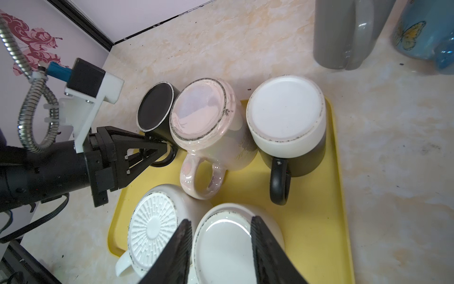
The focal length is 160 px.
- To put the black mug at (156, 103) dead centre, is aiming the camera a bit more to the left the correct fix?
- yes
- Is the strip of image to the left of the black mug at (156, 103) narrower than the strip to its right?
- yes
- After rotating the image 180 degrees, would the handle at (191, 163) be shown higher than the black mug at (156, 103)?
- yes
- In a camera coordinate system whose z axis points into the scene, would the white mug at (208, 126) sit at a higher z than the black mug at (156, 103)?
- no
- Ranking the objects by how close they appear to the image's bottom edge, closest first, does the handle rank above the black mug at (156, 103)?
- yes
